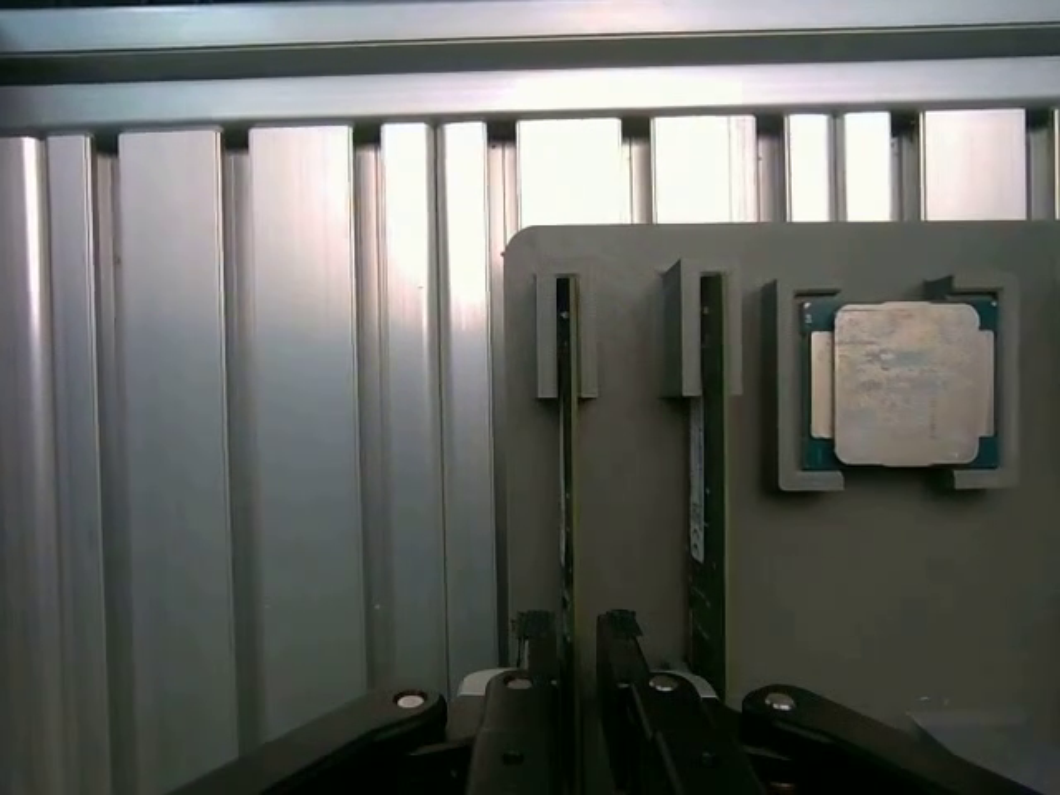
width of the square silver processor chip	4.3 cm
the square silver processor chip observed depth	17.0 cm
